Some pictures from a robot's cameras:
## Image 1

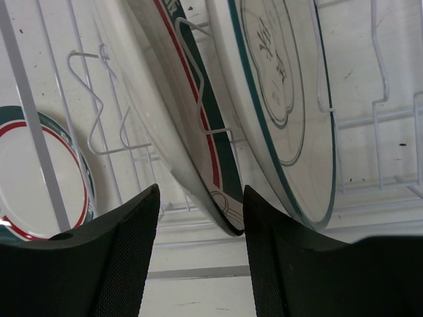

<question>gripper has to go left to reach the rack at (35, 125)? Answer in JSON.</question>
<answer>{"result": true}</answer>
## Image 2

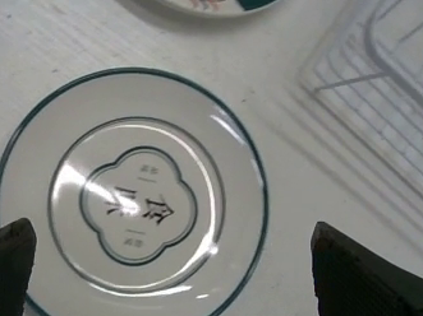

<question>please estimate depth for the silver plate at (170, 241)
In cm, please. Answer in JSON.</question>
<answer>{"result_cm": 38.6}</answer>
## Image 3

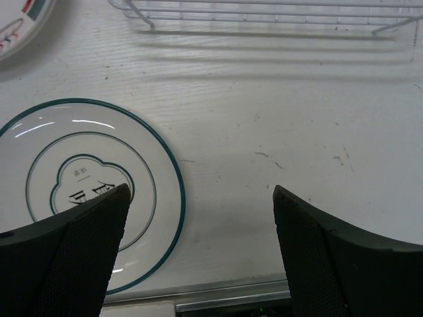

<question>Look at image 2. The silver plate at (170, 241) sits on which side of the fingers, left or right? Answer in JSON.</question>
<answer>{"result": "left"}</answer>
